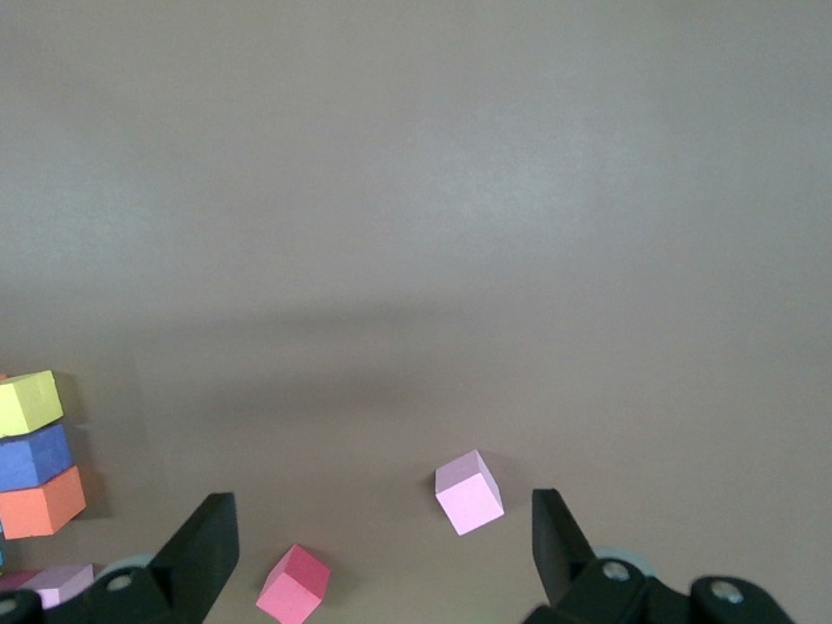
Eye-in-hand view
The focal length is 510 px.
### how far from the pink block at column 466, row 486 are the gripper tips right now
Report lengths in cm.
44.2

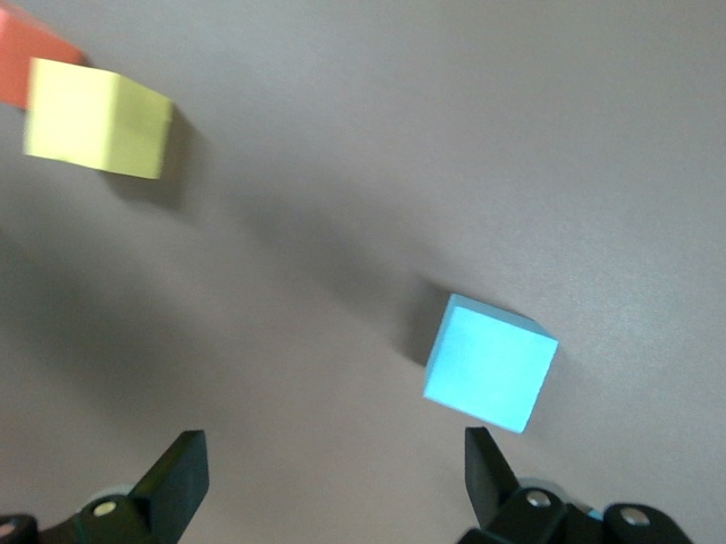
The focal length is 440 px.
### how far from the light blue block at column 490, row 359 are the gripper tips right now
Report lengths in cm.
12.2

